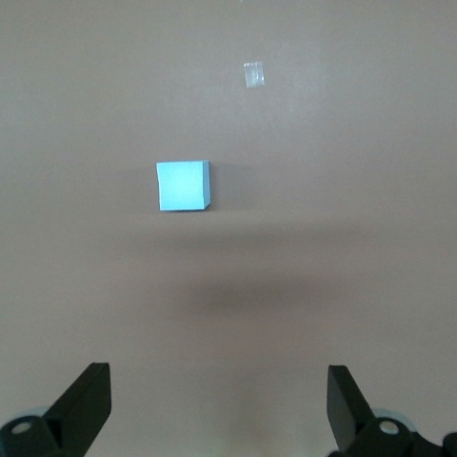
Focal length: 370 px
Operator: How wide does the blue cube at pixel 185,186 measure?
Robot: About 6.8 cm.
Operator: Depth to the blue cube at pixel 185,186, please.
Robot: About 48.2 cm.
